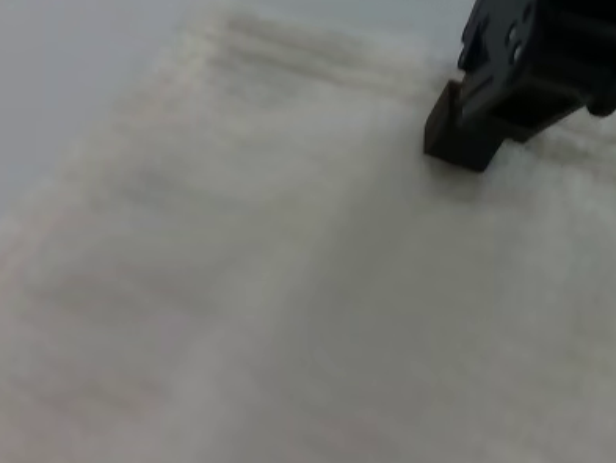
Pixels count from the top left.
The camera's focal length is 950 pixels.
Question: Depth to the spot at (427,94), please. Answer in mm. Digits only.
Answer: 308

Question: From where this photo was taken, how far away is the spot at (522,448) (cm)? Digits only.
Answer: 23.7

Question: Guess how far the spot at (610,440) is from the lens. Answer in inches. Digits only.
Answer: 9.3

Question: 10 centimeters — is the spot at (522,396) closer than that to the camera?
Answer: nope

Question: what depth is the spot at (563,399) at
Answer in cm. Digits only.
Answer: 24.3

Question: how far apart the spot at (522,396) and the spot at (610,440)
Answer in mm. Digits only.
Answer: 22

